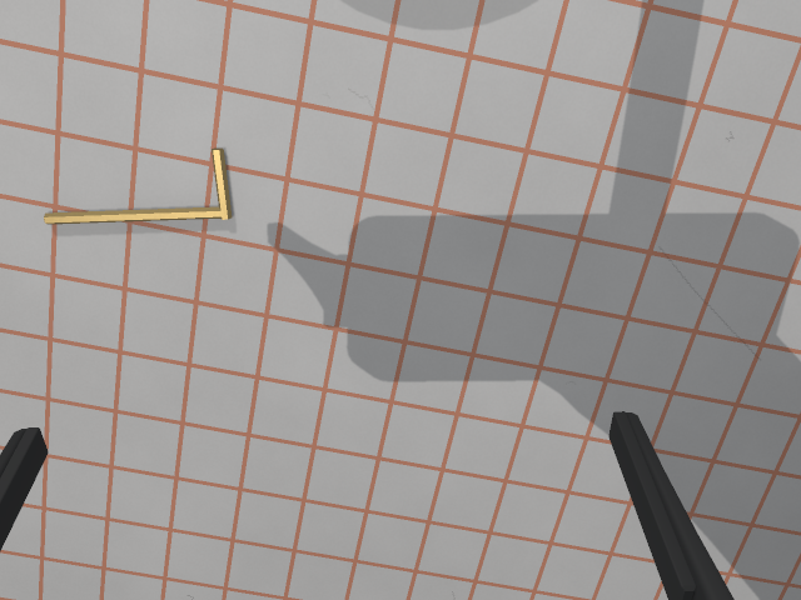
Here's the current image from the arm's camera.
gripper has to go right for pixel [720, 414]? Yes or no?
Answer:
yes
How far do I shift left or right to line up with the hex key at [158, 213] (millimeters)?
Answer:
left: 58 mm
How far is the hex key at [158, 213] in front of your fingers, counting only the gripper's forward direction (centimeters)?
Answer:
about 11.2 cm
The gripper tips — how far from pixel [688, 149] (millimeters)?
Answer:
about 152 mm
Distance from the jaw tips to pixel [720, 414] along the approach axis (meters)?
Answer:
about 0.092 m
